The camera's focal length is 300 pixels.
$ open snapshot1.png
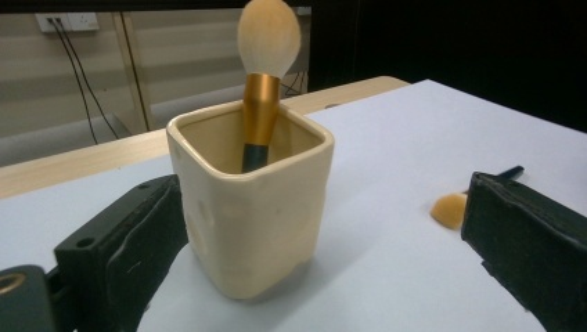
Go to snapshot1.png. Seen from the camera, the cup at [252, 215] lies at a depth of 15 centimeters.
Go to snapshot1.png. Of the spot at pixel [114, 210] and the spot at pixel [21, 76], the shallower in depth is the spot at pixel [114, 210].
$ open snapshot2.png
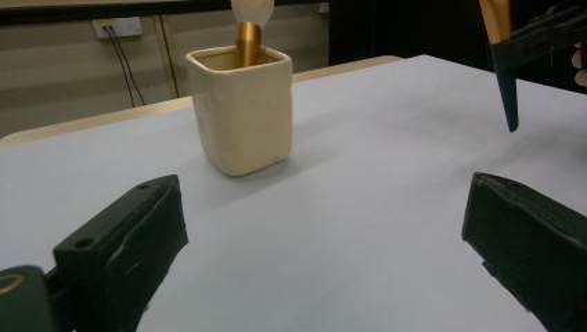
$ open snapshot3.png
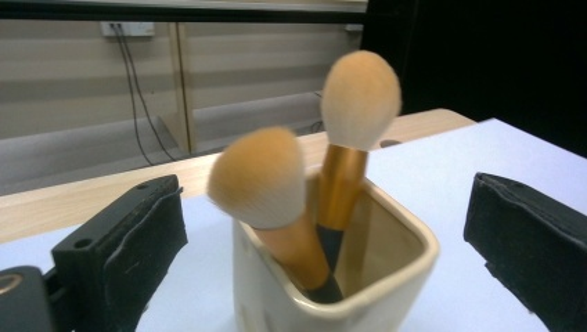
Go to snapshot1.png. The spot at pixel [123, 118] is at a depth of 132 centimeters.
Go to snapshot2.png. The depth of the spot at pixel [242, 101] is 26 centimeters.
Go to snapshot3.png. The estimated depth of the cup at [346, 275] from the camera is 21 centimeters.
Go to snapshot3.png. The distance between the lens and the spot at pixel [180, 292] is 22 centimeters.
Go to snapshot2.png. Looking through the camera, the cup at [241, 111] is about 26 centimeters away.
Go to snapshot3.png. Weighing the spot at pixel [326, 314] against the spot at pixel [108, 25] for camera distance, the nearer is the spot at pixel [326, 314].
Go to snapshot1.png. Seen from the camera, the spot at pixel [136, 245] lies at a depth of 7 centimeters.
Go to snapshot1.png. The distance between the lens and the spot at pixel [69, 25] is 104 centimeters.
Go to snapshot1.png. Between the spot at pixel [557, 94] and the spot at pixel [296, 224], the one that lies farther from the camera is the spot at pixel [557, 94].
